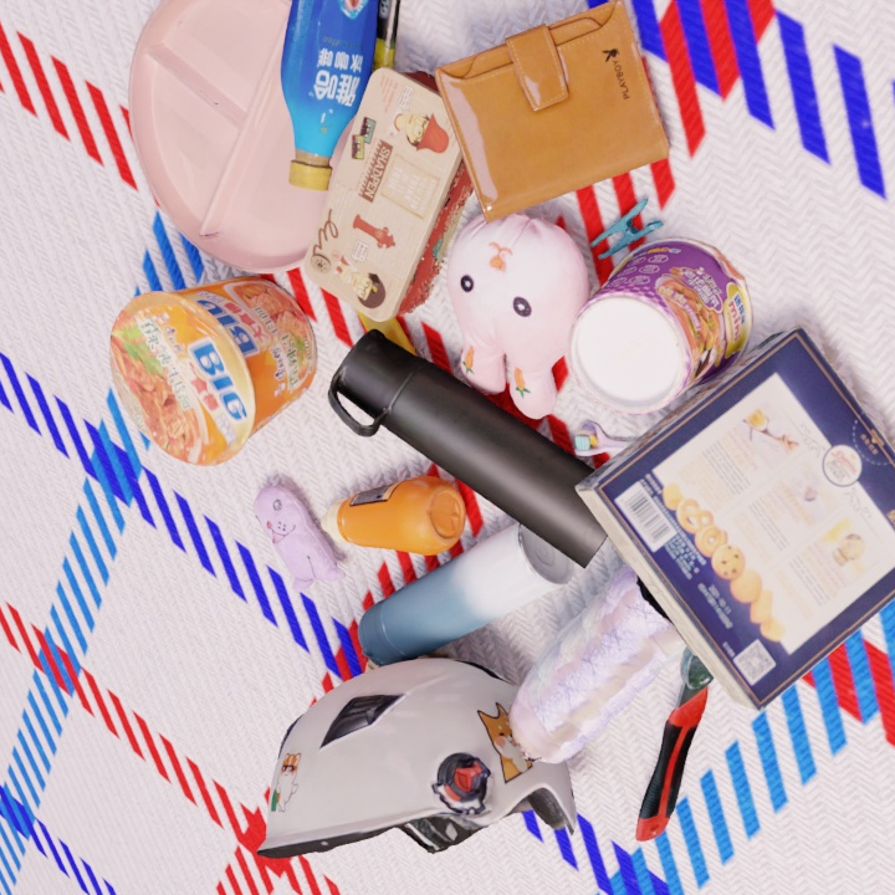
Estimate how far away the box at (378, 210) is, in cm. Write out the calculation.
Opposite edges: (432, 77), (338, 299)
True span across the line of sight: about 17.8 cm
Span in pixels = sqrt((432 - 338)^2 + (299 - 77)^2) = 241 px
Focal length: about 1140 px
Distance = focal length * true span / span in pixels = 1140 * 17.8 / 241 = 84.2 cm
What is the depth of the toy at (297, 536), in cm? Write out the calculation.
Opposite edges: (270, 482), (322, 580)
True span across the line of sight: about 10.3 cm
Span in pixels = sqrt((322 - 270)^2 + (580 - 482)^2) = 111 px
Distance = focal length * true span / span in pixels = 1140 * 10.3 / 111 = 105.8 cm
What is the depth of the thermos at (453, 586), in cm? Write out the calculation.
Opposite edges: (361, 650), (554, 548)
True span across the line of sight: about 18.5 cm
Span in pixels = sqrt((554 - 361)^2 + (650 - 548)^2) = 218 px
Distance = focal length * true span / span in pixels = 1140 * 18.5 / 218 = 96.7 cm
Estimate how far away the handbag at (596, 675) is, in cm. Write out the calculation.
Opposite edges: (517, 743), (653, 608)
True span across the line of sight: about 14.5 cm
Span in pixels = sqrt((653 - 517)^2 + (743 - 608)^2) = 192 px
Distance = focal length * true span / span in pixels = 1140 * 14.5 / 192 = 86.1 cm
